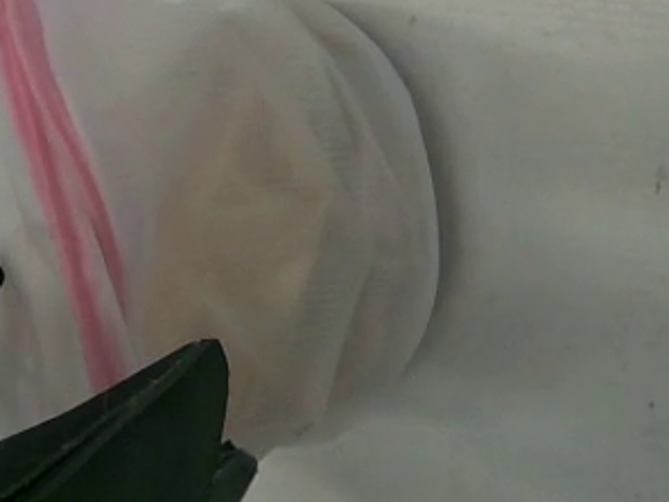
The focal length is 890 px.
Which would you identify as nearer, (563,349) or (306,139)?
(306,139)

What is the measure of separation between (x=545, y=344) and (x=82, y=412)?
192 mm

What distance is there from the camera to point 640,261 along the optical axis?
0.251 metres

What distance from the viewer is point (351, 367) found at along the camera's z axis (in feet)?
0.946

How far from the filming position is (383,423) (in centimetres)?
33.5

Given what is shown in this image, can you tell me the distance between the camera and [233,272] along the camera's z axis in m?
0.242

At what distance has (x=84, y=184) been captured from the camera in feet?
0.733

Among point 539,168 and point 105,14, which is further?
point 539,168

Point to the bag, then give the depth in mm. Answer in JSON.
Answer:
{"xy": [202, 236], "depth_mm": 237}

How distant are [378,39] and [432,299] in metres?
0.091

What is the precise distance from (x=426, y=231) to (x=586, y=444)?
8.4 cm

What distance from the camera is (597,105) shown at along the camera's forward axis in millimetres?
252

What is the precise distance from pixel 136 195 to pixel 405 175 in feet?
0.300

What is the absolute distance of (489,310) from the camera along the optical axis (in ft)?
0.959

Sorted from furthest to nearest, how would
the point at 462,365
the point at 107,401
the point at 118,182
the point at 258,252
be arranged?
the point at 462,365
the point at 258,252
the point at 118,182
the point at 107,401

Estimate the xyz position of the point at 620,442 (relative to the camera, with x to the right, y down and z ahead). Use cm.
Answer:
(8.8, 5.9, 26.6)

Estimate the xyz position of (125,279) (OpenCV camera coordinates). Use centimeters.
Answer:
(-4.9, 0.7, 22.1)

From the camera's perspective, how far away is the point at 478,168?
0.938 feet
